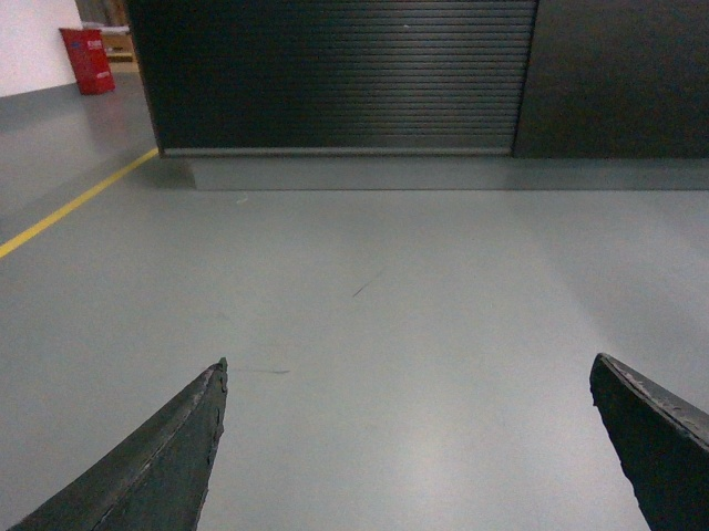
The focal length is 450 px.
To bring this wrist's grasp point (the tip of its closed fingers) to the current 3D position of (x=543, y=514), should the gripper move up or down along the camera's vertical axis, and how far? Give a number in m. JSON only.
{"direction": "down", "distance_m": 0.332}

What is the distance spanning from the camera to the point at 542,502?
2.179 feet

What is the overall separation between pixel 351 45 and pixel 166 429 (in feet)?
5.41

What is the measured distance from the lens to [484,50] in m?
1.50

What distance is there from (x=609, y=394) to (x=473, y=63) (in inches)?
64.87

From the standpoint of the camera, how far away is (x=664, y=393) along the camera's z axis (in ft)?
0.27

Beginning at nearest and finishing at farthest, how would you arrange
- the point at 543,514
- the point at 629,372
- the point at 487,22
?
the point at 629,372
the point at 543,514
the point at 487,22

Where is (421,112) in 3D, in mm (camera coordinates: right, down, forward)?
(210, -586, 1608)

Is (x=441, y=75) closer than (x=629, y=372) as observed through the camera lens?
No

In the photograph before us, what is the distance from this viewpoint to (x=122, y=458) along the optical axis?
0.07 metres

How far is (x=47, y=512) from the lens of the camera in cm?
6.3

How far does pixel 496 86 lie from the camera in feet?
5.09

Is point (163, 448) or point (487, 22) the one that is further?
point (487, 22)

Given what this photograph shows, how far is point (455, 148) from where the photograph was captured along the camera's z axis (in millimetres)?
1666

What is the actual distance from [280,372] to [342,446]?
22.3 centimetres

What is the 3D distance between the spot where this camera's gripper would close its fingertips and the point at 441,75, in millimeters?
1634

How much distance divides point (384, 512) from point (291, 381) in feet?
1.08

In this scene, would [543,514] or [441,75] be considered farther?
[441,75]

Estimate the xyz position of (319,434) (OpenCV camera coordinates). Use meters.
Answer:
(-0.078, 0.287, 0.793)

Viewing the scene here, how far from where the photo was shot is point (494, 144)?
1652 millimetres

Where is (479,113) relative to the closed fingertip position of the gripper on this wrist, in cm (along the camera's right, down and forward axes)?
(40.8, -60.3, 149.9)

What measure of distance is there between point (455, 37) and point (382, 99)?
31.2 cm

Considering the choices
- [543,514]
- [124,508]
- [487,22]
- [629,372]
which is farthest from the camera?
[487,22]

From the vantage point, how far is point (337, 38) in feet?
4.93

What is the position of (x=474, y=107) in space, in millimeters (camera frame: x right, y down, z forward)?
(399, -597, 1592)

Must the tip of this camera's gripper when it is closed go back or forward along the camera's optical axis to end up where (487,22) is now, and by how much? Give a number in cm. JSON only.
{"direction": "forward", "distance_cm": 135.8}

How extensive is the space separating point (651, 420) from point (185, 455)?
8.4 centimetres
